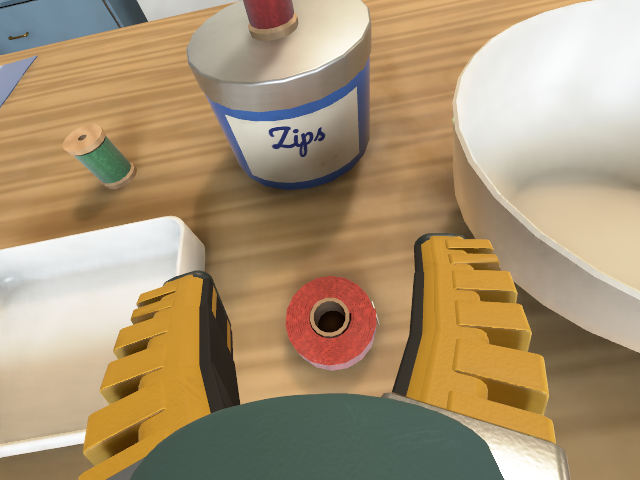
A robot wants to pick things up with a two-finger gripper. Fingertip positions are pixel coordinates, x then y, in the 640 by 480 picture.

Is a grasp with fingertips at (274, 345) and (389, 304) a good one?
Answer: Yes

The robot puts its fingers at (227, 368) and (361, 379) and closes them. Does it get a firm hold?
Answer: No

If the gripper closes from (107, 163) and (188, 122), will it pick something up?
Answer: No

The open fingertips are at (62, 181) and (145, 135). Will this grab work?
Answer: Yes

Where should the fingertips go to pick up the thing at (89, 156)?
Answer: [[81, 184], [136, 147]]

